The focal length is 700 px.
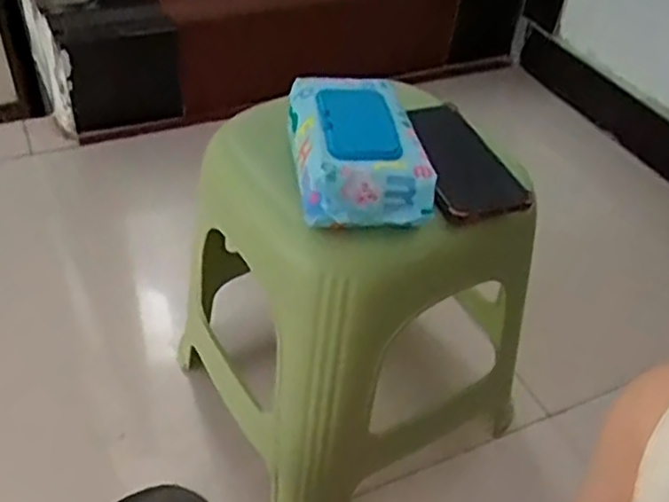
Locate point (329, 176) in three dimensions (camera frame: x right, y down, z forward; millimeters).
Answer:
(-4, -58, 543)

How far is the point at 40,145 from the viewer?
1256 millimetres

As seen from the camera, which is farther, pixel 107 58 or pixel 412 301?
pixel 107 58

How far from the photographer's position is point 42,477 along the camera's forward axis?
2.639ft

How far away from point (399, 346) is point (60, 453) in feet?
1.418

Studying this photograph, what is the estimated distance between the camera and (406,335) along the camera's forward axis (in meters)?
0.926

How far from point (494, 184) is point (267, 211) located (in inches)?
9.80

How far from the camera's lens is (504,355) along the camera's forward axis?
766mm

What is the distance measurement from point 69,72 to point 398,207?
80.2 centimetres

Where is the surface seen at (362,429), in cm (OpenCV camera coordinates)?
(2.8, 17.7, 69.5)

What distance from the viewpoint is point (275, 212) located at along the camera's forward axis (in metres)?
0.612

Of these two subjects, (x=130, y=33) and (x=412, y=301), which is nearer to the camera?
(x=412, y=301)

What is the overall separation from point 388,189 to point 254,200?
13.5cm

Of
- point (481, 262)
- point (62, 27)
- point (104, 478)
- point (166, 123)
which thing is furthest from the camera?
point (166, 123)

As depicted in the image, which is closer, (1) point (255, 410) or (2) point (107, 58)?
(1) point (255, 410)

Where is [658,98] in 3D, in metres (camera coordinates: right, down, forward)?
(0.545, -0.257, 1.182)

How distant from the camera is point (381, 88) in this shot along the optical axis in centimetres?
63.1

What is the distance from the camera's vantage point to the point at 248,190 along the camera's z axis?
2.069 ft

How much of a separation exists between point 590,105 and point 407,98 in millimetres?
721

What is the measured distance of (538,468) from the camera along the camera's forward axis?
829 mm

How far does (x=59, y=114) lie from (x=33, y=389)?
554 millimetres

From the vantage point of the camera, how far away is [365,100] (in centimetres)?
61.5

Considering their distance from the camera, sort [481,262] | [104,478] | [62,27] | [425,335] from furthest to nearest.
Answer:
1. [62,27]
2. [425,335]
3. [104,478]
4. [481,262]
